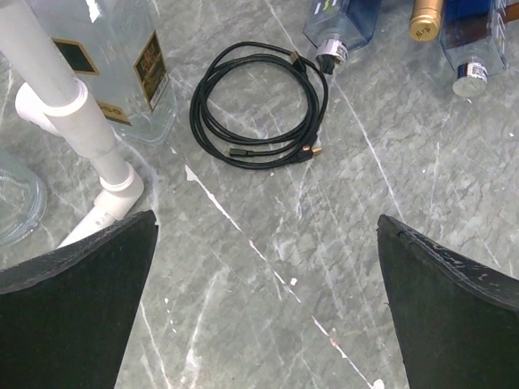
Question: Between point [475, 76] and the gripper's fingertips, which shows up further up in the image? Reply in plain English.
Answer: In the image, point [475, 76] appears further up.

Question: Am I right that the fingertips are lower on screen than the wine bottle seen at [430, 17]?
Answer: Yep.

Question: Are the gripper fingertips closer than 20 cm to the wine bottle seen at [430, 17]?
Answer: Nope.

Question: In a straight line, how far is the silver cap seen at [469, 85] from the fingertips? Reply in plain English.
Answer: The gap between the jaw tips and the silver cap seen at [469, 85] is about 14.3 in.

